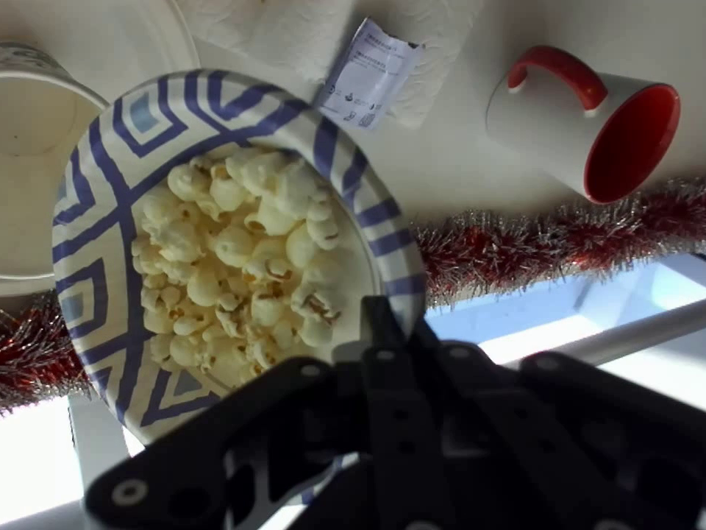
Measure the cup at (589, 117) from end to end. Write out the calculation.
Real span: about 13.4 cm
Endpoints: (511, 69), (659, 161)
Span in the image = sqrt((659 - 511)^2 + (161 - 69)^2) = 174 px
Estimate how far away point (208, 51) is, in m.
0.33
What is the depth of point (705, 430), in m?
0.10
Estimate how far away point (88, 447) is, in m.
0.54
